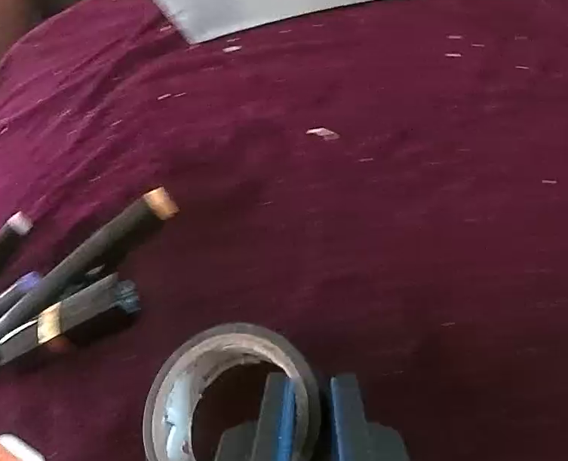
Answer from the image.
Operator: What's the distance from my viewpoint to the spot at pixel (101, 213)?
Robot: 232 mm
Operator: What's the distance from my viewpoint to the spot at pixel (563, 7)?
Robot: 194 mm
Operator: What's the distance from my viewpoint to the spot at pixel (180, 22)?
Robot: 282 mm
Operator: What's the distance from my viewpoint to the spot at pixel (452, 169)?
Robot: 163 mm
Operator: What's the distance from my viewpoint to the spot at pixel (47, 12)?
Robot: 1353 mm
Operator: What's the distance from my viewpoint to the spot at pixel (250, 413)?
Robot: 139 mm
